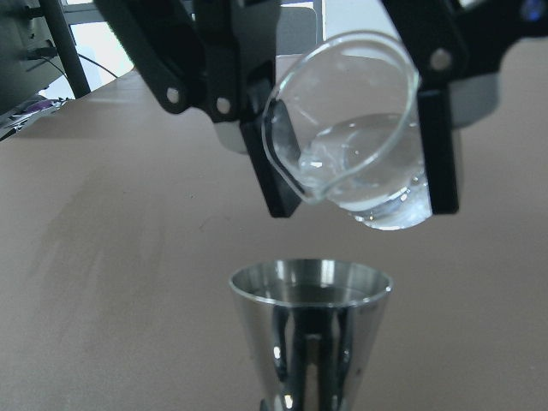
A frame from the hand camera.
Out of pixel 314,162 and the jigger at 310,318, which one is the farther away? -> pixel 314,162
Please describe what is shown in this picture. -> A black gripper holds a tilted clear glass containing a clear liquid above a shiny, tapered metal cup on a brown surface.
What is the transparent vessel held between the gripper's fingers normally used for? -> Holding liquids or drinks.
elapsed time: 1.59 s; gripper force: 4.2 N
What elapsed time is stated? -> The stated elapsed time is 1.59 s.
